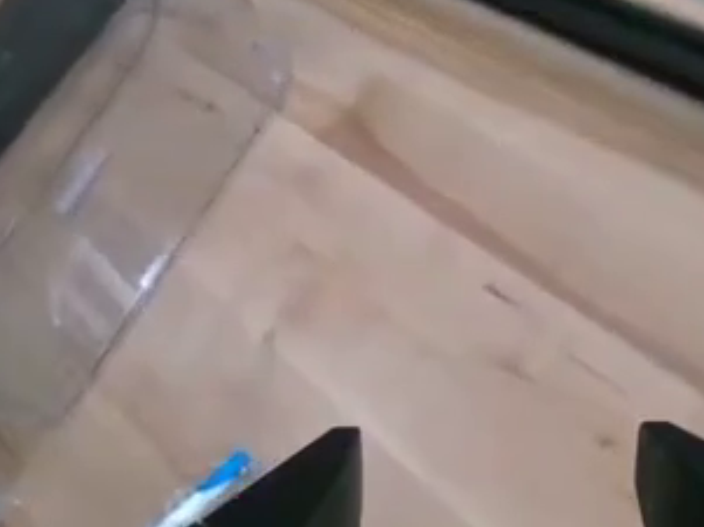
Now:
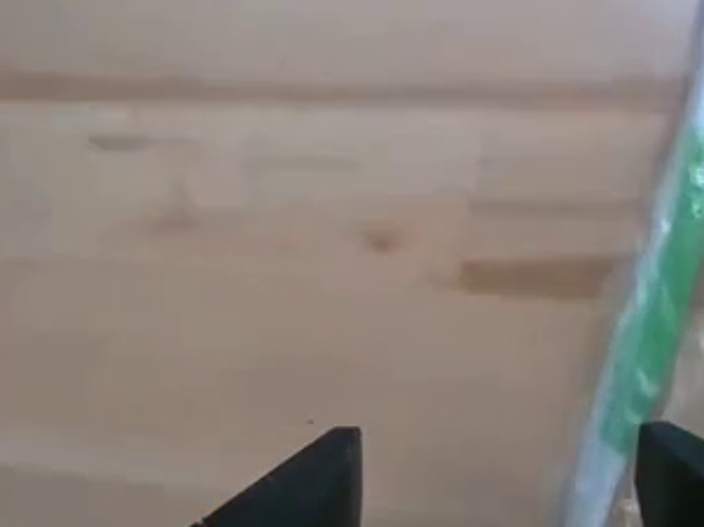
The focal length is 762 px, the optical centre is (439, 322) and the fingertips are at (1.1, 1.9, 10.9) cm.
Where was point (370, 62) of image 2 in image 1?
[657, 321]
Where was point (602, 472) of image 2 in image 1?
out of view
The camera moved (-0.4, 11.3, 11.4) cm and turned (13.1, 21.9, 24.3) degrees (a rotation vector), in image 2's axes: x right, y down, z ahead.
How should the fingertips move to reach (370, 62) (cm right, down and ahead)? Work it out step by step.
Match in image 1: (657, 321)
Lens distortion: small
Without the rotation = (657, 321) rotated by (-13.1, -21.9, -24.3) degrees = (386, 464)
Parallax in y = 464 - 62 = 402 px
Pixels from centre = 464 - 322 = 142 px
Depth = (focal length * move down - pixels from centre * move ahead) / parallax = (762 * 11.3 - 142 * 11.4) / 402 = (8610.6 - 1618.8) / 402 = 6991.8 / 402 = 17.4 cm
Right of the camera = (x - centre x) * depth / focal length = (370 - 439) * 17.4 / 762 = -1.6 cm
Down from the camera = (y - centre y) * depth / focal length = (62 - 322) * 17.4 / 762 = -5.9 cm
Offset = (right, down, depth) - fingertips = (-1.6, -5.9, 17.4) - (1.1, 1.9, 10.9) = (-2.7, -7.8, 6.5) cm
Would closing now pinch that exact spot? no
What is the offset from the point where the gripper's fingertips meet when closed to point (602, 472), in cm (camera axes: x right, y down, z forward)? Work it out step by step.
Match in image 1: out of view, so can't triangulate
Depth ≈ 12.3 cm
Right of the camera = (x - centre x) * depth / focal length = (602 - 439) * 12.3 / 762 = 2.6 cm
Down from the camera = (y - centre y) * depth / focal length = (472 - 322) * 12.3 / 762 = 2.4 cm
Offset = (right, down, depth) - fingertips = (2.6, 2.4, 12.3) - (1.1, 1.9, 10.9) = (1.5, 0.5, 1.4) cm
Would closing now pinch that exact spot? maybe
